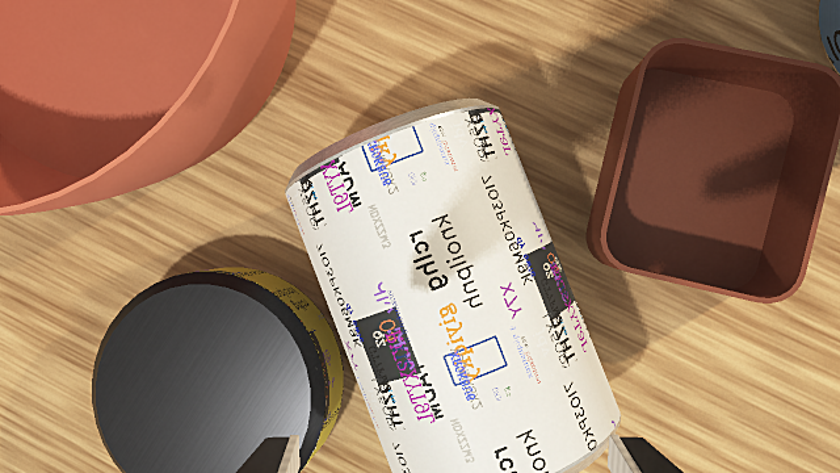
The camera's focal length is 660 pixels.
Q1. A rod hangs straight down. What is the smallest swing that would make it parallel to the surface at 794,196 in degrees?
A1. 0

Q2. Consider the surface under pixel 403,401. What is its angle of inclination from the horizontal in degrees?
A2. 32

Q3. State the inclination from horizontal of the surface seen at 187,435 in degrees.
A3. 0

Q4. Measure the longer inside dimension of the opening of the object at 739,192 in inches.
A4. 2.8

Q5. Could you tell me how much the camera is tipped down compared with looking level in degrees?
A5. 83

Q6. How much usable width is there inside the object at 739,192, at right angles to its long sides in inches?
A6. 2.3

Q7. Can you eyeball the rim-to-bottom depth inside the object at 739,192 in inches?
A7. 1.3

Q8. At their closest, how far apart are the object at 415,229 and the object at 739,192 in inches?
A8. 0.5

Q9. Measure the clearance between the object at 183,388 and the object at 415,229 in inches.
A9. 0.5

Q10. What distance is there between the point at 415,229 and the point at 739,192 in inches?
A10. 5.1

